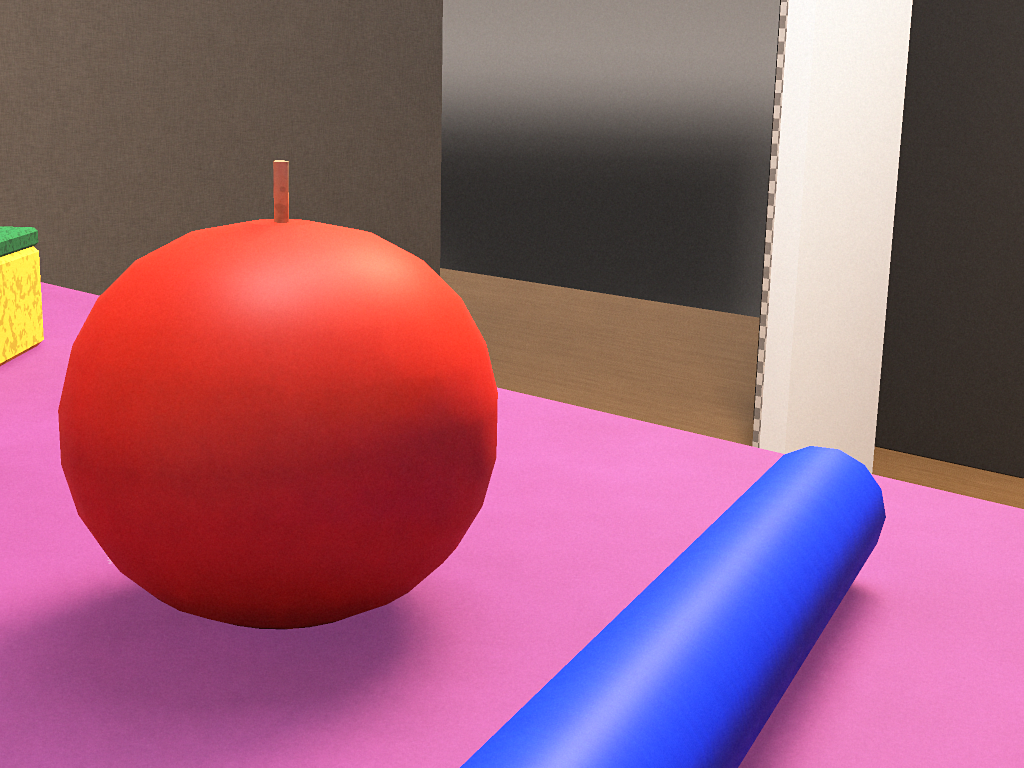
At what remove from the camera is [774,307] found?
1454mm

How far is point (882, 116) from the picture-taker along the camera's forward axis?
4.951 ft

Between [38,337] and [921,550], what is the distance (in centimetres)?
31.0

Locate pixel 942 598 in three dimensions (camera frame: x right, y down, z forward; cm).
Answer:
(8.1, 4.0, 25.0)

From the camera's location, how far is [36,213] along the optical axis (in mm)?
3753

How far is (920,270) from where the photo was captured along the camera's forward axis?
330.3 cm

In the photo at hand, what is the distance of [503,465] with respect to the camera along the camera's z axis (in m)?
0.330

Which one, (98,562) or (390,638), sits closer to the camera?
(390,638)

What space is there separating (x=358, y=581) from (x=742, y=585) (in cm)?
6.1

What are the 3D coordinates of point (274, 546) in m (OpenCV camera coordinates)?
(-0.036, 0.024, 0.200)

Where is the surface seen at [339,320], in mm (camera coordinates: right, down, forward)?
(-26, -10, 202)

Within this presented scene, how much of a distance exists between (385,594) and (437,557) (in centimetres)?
1.1

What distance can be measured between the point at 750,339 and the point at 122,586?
4.752m

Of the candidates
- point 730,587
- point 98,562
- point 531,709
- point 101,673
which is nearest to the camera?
point 531,709

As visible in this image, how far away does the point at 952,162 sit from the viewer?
320.6cm

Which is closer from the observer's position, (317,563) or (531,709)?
(531,709)

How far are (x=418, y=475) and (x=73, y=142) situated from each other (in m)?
3.900

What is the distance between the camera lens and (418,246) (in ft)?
17.757

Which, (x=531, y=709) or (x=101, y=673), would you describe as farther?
(x=101, y=673)

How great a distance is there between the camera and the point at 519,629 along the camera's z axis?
232mm

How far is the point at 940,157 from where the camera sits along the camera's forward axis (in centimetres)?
322.5

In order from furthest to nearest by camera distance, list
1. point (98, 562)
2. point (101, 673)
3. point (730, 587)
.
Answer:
point (98, 562)
point (101, 673)
point (730, 587)

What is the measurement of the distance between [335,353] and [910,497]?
0.168 m
